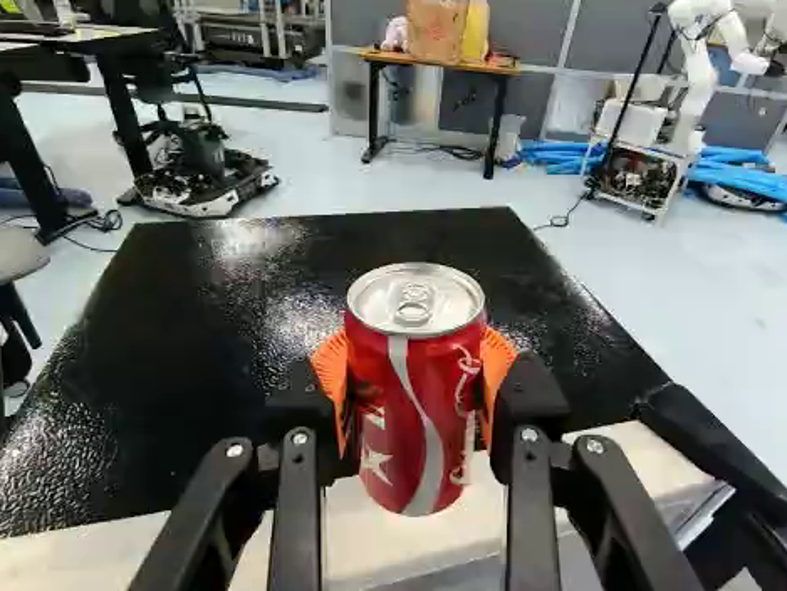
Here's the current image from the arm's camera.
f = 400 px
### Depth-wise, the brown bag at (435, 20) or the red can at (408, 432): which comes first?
the red can

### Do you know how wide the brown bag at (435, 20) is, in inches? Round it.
about 12 in

